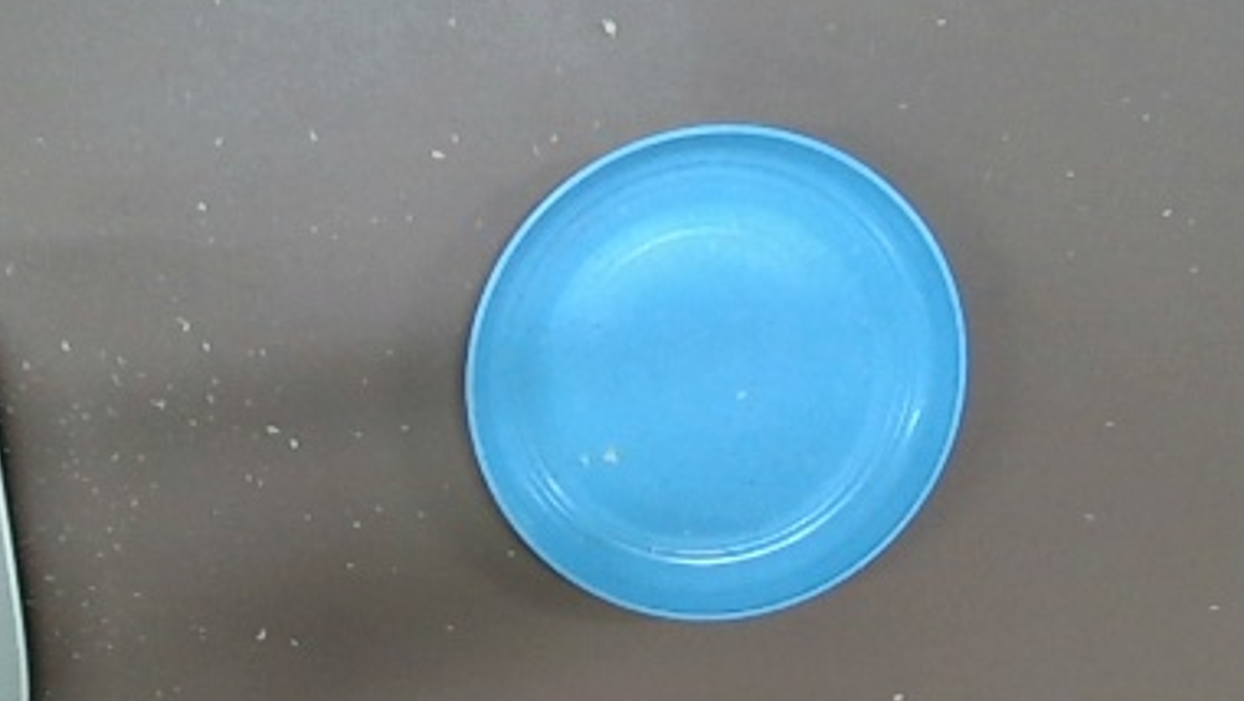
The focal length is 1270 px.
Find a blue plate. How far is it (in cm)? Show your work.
Pixel: (715, 378)
Edges: (469, 371), (964, 371)
Size in the image = 964 − 469 = 495 px
Actual size ≈ 19.8 cm
Depth = focal length × actual size ÷ size in the image = 1270 × 19.8 ÷ 495 = 50.8 cm
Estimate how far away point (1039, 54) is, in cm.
49.8
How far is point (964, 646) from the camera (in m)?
0.565
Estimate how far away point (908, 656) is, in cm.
56.5
